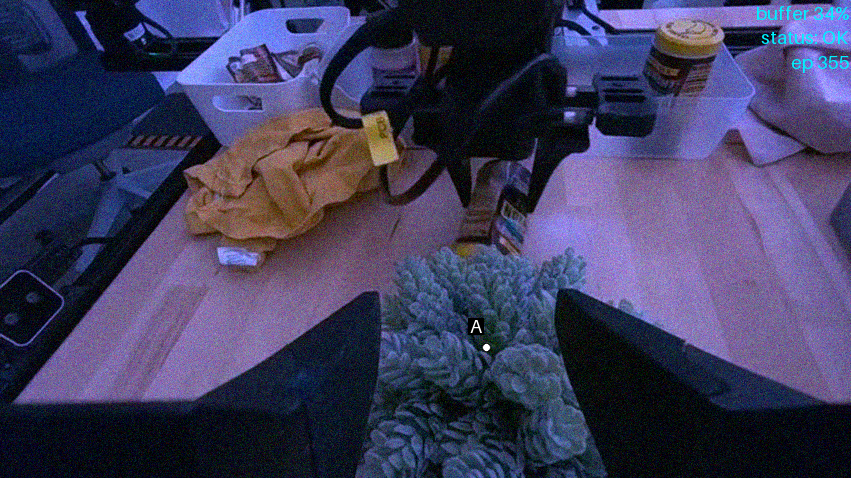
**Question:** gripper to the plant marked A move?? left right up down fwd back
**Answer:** Right 1.1 cm, down 3.4 cm and forward 3.4 cm

